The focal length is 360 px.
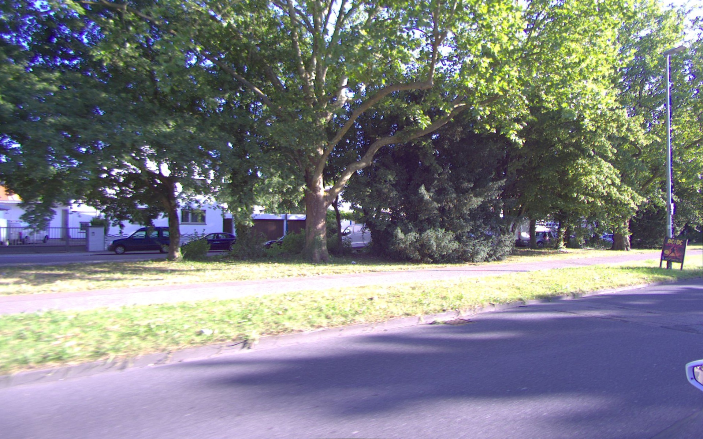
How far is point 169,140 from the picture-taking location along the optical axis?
11.3 meters

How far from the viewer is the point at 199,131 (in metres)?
12.6

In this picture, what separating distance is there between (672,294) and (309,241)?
11998 mm

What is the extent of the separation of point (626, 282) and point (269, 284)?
10.3m

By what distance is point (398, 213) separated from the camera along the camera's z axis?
1738 centimetres

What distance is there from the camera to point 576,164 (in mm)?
18516

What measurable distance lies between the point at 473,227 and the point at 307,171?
27.8 ft

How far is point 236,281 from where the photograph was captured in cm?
1003

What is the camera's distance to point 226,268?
1278cm

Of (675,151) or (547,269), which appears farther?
(675,151)

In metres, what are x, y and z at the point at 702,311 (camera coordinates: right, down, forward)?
(6.69, 1.65, 6.93)

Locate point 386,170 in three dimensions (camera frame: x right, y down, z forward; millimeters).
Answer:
(1491, -2311, 16807)

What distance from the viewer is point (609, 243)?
3231 centimetres

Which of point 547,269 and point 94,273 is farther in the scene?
point 547,269

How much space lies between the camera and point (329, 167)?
64.0 ft

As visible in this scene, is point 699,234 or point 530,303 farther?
point 699,234

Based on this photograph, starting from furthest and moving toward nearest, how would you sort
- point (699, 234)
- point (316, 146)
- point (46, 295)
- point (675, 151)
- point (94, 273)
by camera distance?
point (699, 234)
point (675, 151)
point (316, 146)
point (94, 273)
point (46, 295)

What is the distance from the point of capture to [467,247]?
56.5 feet

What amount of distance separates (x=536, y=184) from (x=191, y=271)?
63.0ft

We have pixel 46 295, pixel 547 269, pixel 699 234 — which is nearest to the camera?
pixel 46 295

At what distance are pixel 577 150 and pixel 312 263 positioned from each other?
16789 millimetres

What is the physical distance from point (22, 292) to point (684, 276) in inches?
777

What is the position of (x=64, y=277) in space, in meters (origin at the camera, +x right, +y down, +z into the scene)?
(-8.46, 1.56, 10.52)
